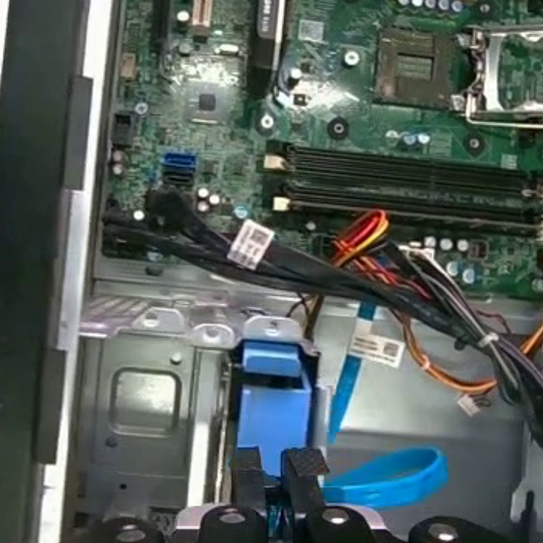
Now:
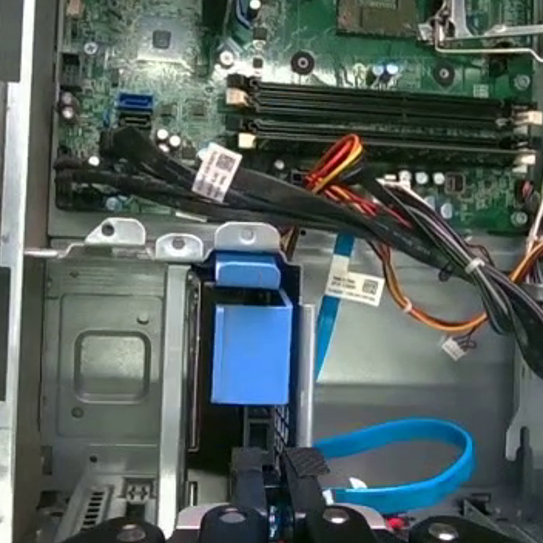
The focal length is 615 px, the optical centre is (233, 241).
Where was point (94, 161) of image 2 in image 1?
[139, 215]
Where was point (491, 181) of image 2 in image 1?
[514, 248]
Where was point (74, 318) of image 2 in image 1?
[113, 356]
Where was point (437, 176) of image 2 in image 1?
[461, 243]
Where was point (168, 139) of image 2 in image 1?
[208, 197]
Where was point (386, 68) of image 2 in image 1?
[418, 137]
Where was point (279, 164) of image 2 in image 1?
[311, 225]
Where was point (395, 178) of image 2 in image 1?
[420, 244]
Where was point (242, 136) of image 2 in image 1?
[278, 199]
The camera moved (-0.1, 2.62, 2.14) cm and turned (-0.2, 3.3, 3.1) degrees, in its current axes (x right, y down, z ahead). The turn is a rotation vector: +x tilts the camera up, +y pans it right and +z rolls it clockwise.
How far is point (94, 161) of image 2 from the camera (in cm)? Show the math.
Match in image 1: (139, 215)
Lens distortion: small
Corrected for the turn = (139, 215) rotated by (0.2, -3.3, -3.1) degrees = (101, 219)
Shift in y = 219 - 161 = 58 px
Pixels from centre = 219 - 241 = -22 px
Depth = (focal length · move down - pixels from centre · move ahead) / shift = (615 · 2.62 - (-22) · 2.14) / 58 = (1611.3 - (-47.08)) / 58 = 1658.38 / 58 = 28.6 cm
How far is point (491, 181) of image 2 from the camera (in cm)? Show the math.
Match in image 1: (514, 248)
Lens distortion: small
Corrected for the turn = (514, 248) rotated by (0.2, -3.3, -3.1) degrees = (472, 232)
Shift in y = 232 - 181 = 51 px
Pixels from centre = 232 - 241 = -9 px
Depth = (focal length · move down - pixels from centre · move ahead) / shift = (615 · 2.62 - (-9) · 2.14) / 51 = (1611.3 - (-19.26)) / 51 = 1630.56 / 51 = 32.0 cm
